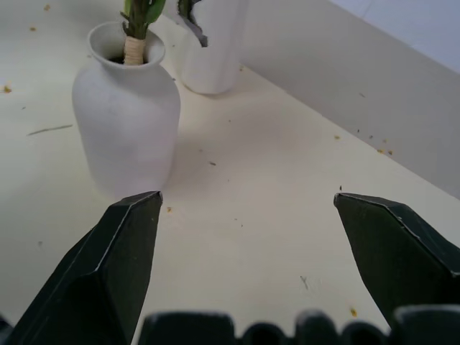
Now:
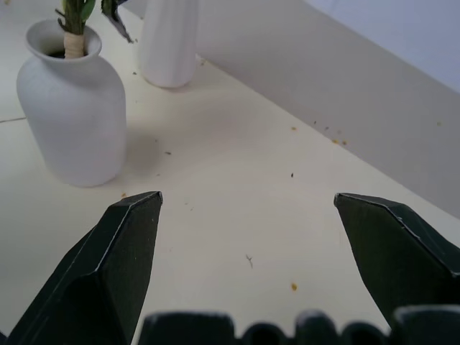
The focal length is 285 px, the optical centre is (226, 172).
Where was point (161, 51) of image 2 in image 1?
[203, 56]
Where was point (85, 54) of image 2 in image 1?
[145, 60]
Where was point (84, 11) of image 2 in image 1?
[150, 13]
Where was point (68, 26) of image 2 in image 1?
[131, 29]
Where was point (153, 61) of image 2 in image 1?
[194, 67]
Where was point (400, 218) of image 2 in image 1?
on the gripper
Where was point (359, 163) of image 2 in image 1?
[408, 175]
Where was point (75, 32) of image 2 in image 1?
[137, 37]
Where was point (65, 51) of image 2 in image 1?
[124, 56]
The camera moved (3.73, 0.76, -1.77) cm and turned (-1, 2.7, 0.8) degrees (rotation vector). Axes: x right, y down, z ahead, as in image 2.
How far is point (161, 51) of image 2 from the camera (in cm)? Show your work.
In image 1: (203, 56)
Lens distortion: small
Corrected for the turn = (203, 56) rotated by (1, -2.7, -0.8) degrees = (188, 50)
Disparity in x = 188 - 161 = 27 px
Pixels from centre = 188 - 226 = -38 px
Depth = (focal length * move right - pixels from centre * move ahead) / disparity = (285 * 3.73 - (-38) * (-1.77)) / 27 = (1063.05 - 67.26) / 27 = 995.79 / 27 = 36.9 cm
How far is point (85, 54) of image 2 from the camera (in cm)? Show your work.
In image 1: (145, 60)
Lens distortion: small
Corrected for the turn = (145, 60) rotated by (1, -2.7, -0.8) degrees = (128, 54)
Disparity in x = 128 - 85 = 43 px
Pixels from centre = 128 - 226 = -98 px
Depth = (focal length * move right - pixels from centre * move ahead) / disparity = (285 * 3.73 - (-98) * (-1.77)) / 43 = (1063.05 - 173.46) / 43 = 889.59 / 43 = 20.7 cm
